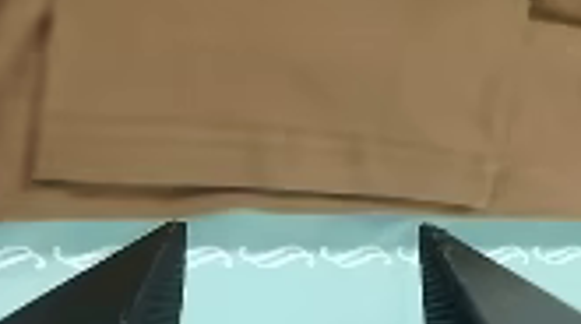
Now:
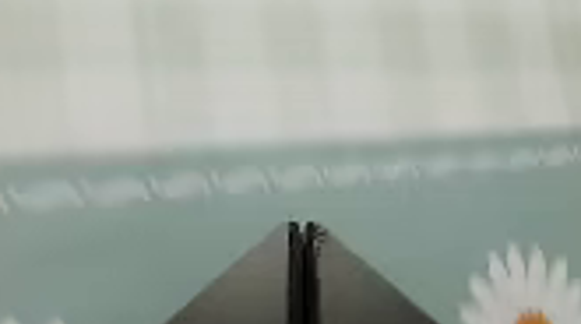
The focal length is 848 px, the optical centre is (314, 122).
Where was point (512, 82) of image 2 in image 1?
out of view
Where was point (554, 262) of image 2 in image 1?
out of view
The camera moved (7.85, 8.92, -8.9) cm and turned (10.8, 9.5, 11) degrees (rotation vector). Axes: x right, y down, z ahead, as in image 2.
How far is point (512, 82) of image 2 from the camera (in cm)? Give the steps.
Match in image 1: out of view, so can't triangulate
Depth by eye ≈ 58.4 cm
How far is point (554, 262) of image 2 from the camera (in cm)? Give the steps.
Match in image 1: out of view, so can't triangulate
Depth by eye ≈ 56.2 cm
